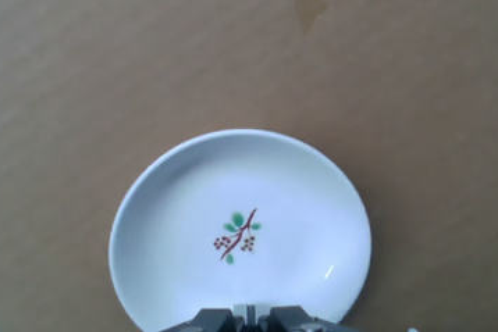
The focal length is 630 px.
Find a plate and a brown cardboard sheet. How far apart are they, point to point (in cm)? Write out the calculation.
Plate: pixel (241, 231), depth ≈ 23.8 cm
Brown cardboard sheet: pixel (53, 35), depth ≈ 23.0 cm
Offset across the image ≈ 10.0 cm
Depth offset = 23.8 - 23.0 = 0.8 cm
Total distance = sqrt(offset across the image^2 + depth offset^2) = sqrt(10.0^2 + 0.8^2) = 10.0 cm
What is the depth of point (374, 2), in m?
0.236
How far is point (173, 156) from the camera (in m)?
0.222
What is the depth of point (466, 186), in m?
0.265
